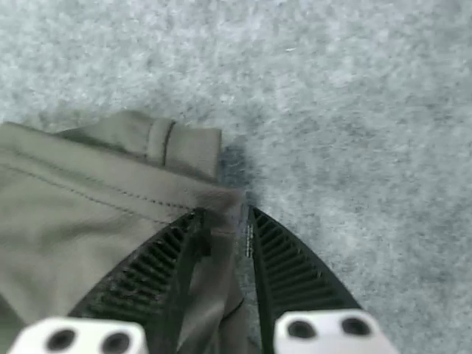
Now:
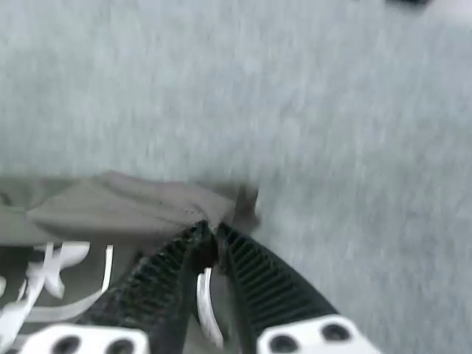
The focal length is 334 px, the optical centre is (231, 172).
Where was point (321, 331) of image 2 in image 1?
on the gripper
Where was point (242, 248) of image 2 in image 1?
on the gripper
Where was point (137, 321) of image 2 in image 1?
on the gripper
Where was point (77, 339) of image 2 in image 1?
on the gripper
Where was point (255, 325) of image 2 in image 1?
on the gripper
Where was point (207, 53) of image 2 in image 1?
out of view
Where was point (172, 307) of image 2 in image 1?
on the gripper
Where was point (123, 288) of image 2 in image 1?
on the gripper
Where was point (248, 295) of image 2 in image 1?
on the gripper
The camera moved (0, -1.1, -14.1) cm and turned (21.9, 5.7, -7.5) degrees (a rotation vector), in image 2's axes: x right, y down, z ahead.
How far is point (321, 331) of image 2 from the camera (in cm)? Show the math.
In image 1: it moves with the camera, so can't triangulate
Estimated depth ≈ 7.6 cm
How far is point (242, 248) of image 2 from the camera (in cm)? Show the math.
In image 1: it moves with the camera, so can't triangulate
Estimated depth ≈ 11.2 cm
